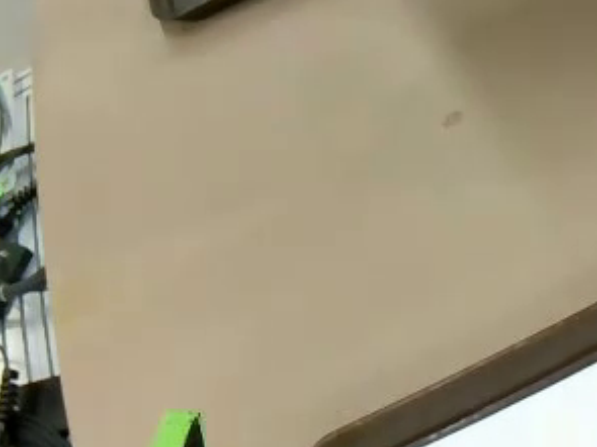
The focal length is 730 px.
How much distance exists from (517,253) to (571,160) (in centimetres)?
8.3

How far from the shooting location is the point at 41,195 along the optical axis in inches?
25.50

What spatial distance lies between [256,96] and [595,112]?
282 millimetres

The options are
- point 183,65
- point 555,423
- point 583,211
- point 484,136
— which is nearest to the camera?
point 555,423

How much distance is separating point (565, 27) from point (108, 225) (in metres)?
0.411

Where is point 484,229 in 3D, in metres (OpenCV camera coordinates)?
(0.125, 0.004, 0.477)

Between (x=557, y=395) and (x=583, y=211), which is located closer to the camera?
(x=557, y=395)

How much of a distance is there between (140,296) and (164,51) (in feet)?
0.867

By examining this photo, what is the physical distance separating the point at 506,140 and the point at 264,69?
0.232m

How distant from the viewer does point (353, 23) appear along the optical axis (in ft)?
2.045

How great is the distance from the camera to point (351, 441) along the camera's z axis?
41.0cm

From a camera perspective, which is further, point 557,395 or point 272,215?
point 272,215

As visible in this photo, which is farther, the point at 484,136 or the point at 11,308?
the point at 11,308

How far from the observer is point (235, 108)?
2.023ft

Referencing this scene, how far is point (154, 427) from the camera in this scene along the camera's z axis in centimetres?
48.8

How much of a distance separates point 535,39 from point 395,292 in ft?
0.787

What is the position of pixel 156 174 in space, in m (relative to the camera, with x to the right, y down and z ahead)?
(-0.121, -0.040, 0.608)

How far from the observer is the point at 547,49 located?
538mm

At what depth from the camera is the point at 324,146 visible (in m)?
0.561

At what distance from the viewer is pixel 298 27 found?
2.113 feet

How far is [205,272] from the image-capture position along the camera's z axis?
540mm

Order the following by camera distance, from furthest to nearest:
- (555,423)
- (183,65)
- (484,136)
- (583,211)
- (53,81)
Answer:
1. (53,81)
2. (183,65)
3. (484,136)
4. (583,211)
5. (555,423)

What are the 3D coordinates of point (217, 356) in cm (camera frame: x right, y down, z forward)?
(-5.7, 9.2, 49.9)
